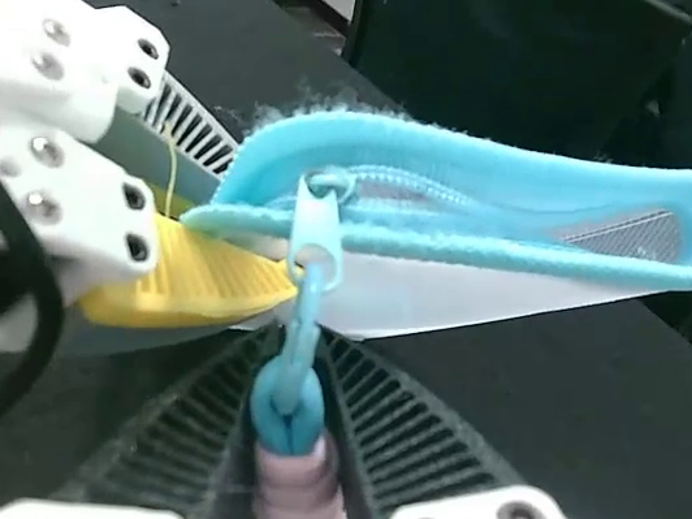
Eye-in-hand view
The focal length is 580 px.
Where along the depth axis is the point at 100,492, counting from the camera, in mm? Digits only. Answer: 81
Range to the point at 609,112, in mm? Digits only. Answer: 677
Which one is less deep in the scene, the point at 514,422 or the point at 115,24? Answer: point at 115,24
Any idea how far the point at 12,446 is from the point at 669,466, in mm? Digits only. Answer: 324
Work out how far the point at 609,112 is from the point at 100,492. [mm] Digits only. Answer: 716
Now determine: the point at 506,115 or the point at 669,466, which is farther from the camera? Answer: point at 506,115
